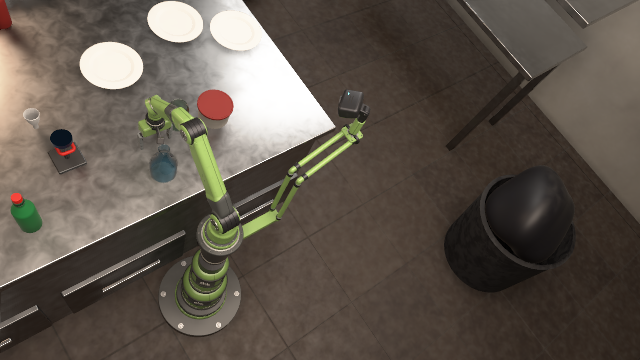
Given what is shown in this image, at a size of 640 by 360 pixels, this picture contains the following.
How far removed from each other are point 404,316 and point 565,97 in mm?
2208

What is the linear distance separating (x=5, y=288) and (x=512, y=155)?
10.786ft

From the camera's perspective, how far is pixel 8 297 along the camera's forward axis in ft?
5.782

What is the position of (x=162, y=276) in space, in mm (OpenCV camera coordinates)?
(-825, 505, 2600)

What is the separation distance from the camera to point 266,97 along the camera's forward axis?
7.189 ft

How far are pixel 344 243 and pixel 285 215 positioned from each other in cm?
39.4

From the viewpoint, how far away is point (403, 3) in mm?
4138

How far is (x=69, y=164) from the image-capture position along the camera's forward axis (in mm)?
1790

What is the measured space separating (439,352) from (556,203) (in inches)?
42.19

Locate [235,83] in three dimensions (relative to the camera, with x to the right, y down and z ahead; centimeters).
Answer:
(-37.1, -42.3, 217.7)

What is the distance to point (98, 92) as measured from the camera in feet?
6.454

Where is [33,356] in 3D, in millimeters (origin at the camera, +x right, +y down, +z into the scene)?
(-1315, 810, 2278)

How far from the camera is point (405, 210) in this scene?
126.85 inches

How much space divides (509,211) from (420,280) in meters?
0.751

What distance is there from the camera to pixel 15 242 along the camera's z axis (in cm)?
163.7

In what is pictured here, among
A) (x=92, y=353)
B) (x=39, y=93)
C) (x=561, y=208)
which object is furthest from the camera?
(x=561, y=208)

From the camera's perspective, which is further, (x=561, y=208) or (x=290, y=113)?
(x=561, y=208)

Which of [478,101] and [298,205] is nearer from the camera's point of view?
[298,205]

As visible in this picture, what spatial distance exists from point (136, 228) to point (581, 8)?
2297mm

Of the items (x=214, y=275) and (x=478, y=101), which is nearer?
(x=214, y=275)

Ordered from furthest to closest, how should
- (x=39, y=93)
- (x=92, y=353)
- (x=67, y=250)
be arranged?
1. (x=92, y=353)
2. (x=39, y=93)
3. (x=67, y=250)

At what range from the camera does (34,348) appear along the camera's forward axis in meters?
2.293

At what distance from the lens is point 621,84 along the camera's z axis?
3.457 m
